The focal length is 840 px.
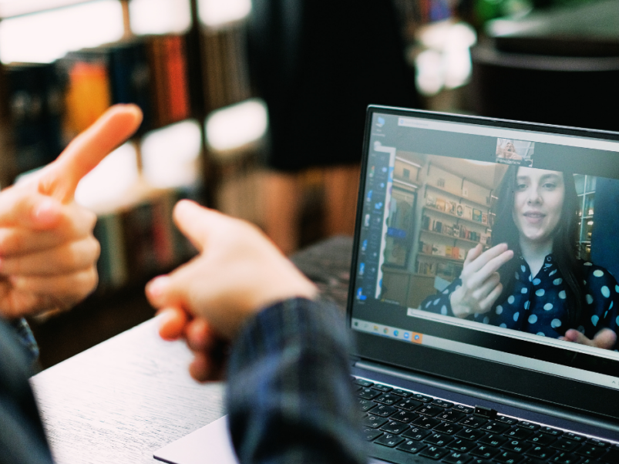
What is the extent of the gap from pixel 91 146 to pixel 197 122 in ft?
7.68

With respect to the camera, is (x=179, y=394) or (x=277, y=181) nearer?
(x=179, y=394)

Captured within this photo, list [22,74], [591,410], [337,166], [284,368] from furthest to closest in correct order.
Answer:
[337,166], [22,74], [591,410], [284,368]

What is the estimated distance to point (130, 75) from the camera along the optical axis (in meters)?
2.83

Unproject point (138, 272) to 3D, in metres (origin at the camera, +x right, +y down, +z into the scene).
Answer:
(-0.60, 0.14, 2.98)

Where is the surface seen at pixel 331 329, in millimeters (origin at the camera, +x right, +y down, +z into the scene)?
(15, 67, 575)

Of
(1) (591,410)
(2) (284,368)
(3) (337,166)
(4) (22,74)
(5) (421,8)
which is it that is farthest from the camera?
(5) (421,8)

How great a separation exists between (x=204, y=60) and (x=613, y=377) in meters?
2.50

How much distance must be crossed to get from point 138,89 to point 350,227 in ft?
3.19

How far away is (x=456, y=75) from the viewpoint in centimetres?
440

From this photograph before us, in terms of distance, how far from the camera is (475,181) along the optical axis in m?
0.93

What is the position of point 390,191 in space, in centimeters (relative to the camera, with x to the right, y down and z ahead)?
(9, -5, 98)

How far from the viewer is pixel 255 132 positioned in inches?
139

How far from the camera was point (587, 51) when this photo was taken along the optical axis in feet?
8.06

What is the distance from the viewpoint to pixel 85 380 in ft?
3.42

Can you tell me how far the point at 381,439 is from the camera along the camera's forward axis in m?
0.84

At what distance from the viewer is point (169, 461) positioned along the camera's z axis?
83 cm

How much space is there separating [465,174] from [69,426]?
52 centimetres

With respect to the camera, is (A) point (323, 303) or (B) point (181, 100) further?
(B) point (181, 100)

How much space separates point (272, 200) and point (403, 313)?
2.29m

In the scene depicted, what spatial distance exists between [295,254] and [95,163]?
69 cm

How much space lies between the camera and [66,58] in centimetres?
262

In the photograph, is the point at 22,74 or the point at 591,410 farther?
the point at 22,74
